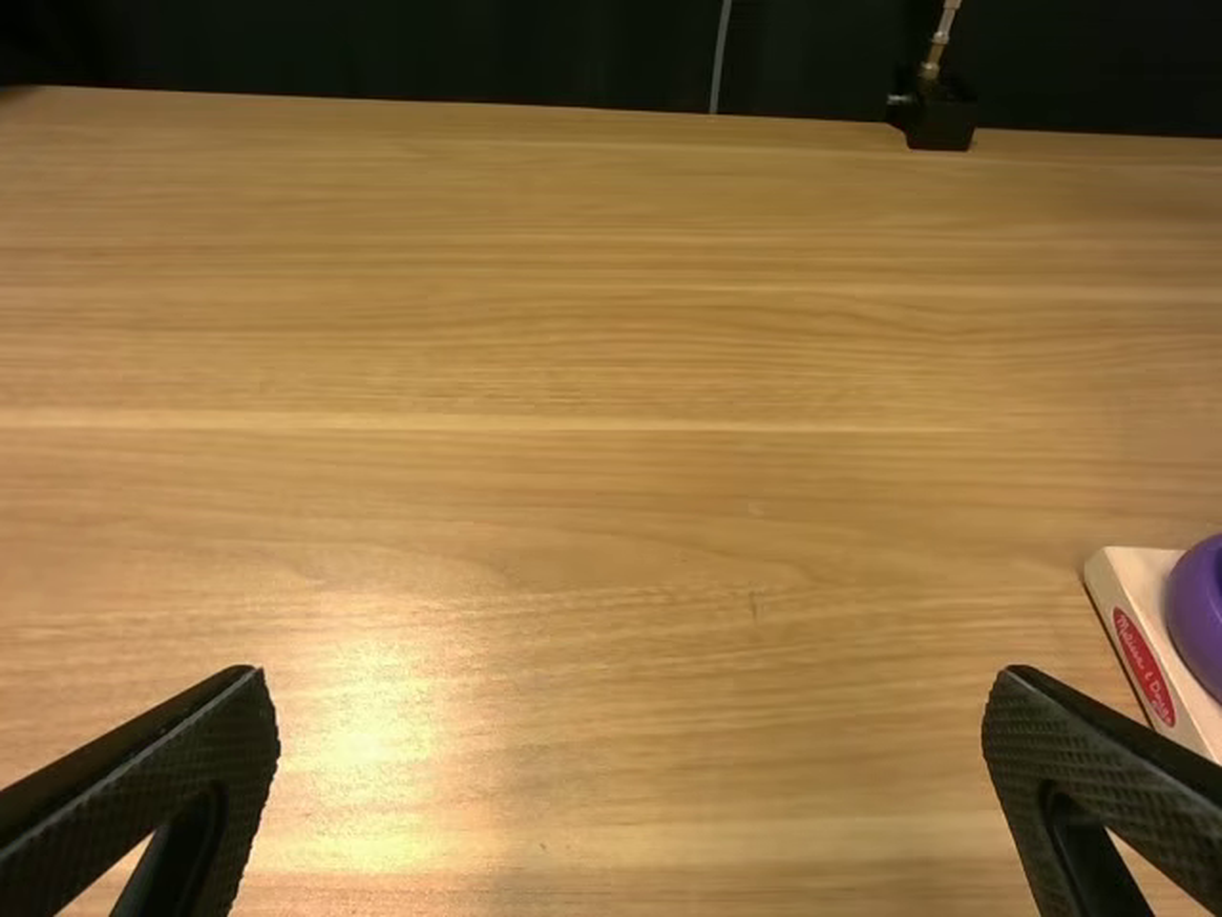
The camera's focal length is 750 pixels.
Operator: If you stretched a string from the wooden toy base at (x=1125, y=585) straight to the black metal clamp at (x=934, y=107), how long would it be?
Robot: 41.0 centimeters
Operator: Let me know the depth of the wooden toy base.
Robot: 24.1 centimeters
